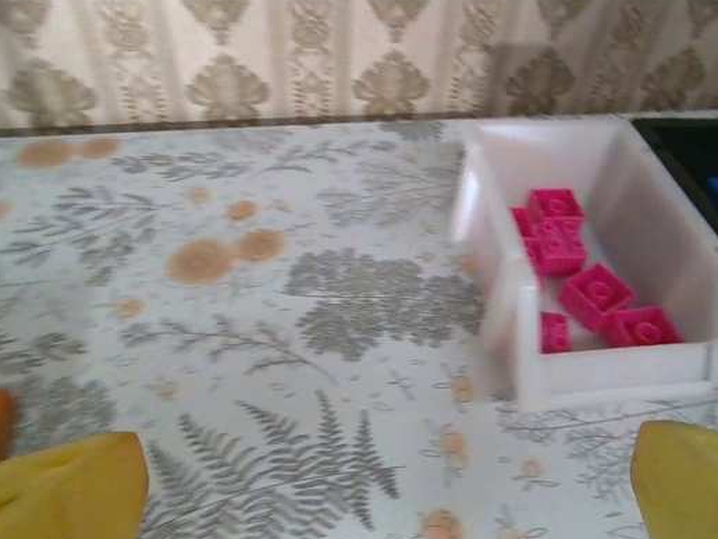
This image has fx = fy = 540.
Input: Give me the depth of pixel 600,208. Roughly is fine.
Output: About 38cm.
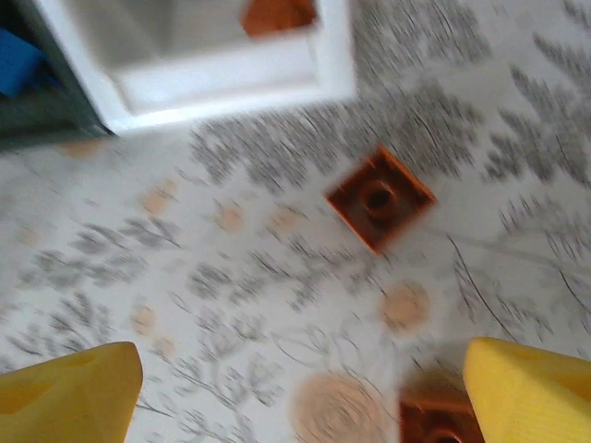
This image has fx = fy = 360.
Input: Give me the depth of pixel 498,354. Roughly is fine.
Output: About 8cm.
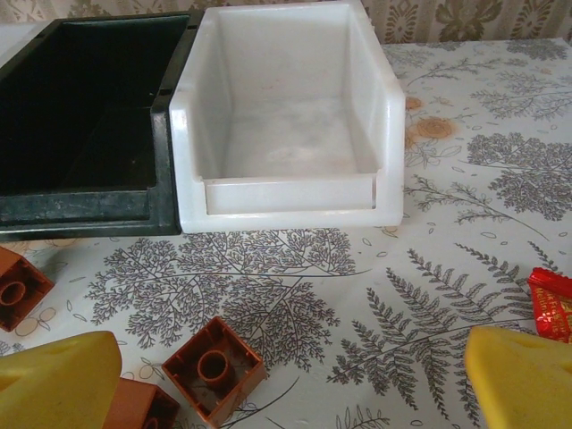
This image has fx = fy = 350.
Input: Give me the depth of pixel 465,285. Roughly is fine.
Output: About 19cm.
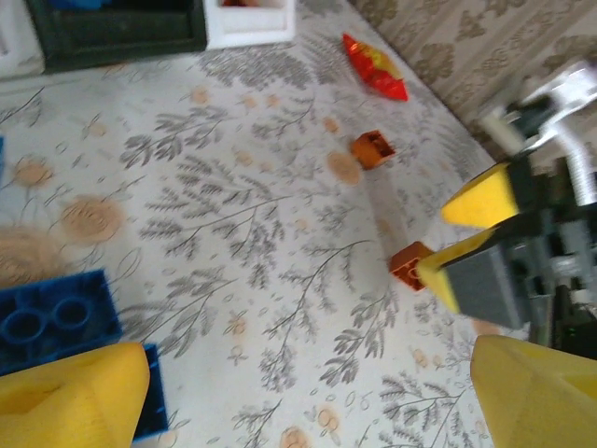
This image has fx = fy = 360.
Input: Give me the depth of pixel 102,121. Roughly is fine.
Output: About 23cm.
